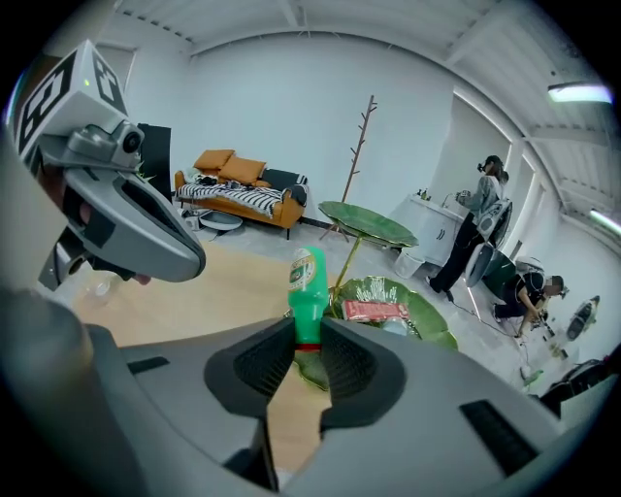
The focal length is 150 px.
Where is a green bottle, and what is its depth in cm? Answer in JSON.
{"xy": [309, 297], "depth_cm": 10.9}
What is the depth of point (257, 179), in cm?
179.6
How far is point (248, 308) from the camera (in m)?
0.327
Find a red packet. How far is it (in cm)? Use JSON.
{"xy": [354, 311], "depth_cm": 16.6}
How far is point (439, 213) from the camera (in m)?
1.258
